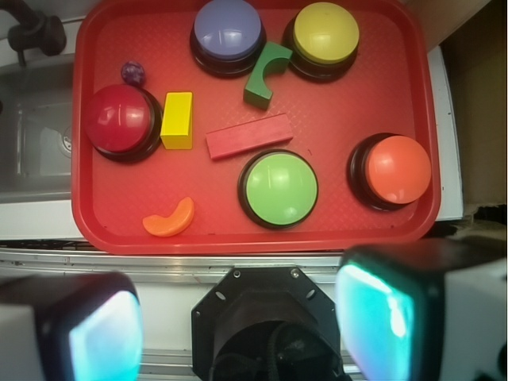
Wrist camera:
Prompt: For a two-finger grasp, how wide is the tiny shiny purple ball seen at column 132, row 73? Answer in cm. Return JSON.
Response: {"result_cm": 2.6}

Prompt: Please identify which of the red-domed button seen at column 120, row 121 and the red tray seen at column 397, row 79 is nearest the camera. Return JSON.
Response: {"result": "red-domed button"}

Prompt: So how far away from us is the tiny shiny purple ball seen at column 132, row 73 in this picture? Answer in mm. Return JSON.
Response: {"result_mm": 282}

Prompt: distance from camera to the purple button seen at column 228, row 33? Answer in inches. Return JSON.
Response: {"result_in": 10.7}

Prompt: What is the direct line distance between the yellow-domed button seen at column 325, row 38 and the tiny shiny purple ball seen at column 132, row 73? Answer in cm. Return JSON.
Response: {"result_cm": 21.3}

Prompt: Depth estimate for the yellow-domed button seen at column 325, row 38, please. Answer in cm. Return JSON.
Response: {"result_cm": 27.2}

